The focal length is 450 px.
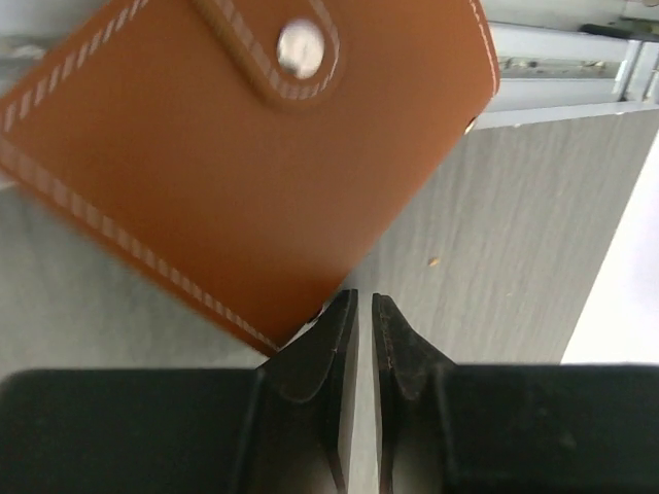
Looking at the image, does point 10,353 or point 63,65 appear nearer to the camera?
point 63,65

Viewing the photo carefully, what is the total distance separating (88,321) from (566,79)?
217 millimetres

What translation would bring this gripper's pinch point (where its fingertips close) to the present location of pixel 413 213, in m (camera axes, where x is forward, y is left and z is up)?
(0.004, -0.018, 0.030)

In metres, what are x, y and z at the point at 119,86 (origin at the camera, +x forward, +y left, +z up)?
(0.082, 0.037, 0.028)

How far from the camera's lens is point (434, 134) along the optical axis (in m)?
0.123

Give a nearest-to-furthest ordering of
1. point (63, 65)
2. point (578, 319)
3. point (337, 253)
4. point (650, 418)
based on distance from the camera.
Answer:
point (650, 418) → point (63, 65) → point (337, 253) → point (578, 319)

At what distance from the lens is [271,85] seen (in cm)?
9.3

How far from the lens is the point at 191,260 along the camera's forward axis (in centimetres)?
10.1

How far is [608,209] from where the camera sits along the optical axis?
246 millimetres

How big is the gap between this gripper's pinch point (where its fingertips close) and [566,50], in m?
0.157

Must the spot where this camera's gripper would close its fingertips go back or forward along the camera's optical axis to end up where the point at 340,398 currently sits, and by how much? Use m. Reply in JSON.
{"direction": "back", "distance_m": 0.059}

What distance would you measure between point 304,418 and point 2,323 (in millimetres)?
79

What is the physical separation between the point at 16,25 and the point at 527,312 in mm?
246

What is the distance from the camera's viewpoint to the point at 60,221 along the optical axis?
0.094 metres

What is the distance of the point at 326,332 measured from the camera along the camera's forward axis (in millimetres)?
105

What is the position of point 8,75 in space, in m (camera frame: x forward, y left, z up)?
(0.096, 0.065, 0.035)

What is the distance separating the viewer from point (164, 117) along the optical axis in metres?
0.088

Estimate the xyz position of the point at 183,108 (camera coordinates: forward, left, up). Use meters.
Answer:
(0.088, 0.028, 0.027)

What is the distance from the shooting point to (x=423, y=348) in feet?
0.306

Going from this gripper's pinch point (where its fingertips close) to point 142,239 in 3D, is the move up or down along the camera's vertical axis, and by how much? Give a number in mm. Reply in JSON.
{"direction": "up", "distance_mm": 20}

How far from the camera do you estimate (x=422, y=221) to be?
157 mm

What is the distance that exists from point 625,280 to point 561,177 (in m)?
0.157

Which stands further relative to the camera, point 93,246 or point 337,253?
point 337,253

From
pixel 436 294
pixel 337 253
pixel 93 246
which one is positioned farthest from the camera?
pixel 436 294

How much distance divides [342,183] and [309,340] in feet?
0.132

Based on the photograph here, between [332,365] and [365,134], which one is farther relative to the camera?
[365,134]
